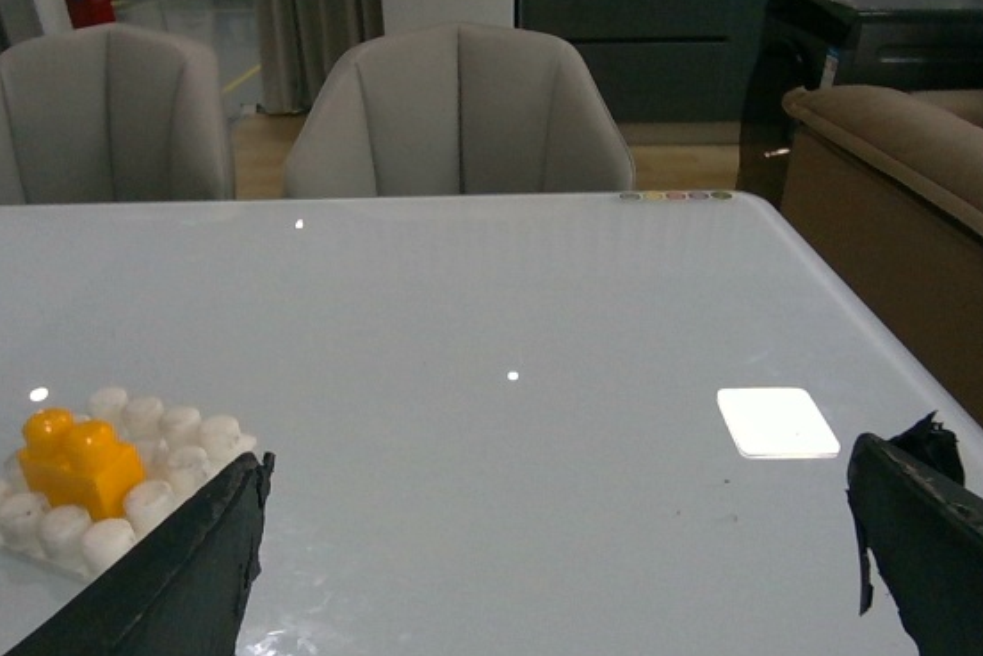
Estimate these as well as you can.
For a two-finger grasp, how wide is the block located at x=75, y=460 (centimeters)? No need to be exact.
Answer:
Just about 7 centimeters.
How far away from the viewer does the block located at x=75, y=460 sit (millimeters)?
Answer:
395 millimeters from the camera.
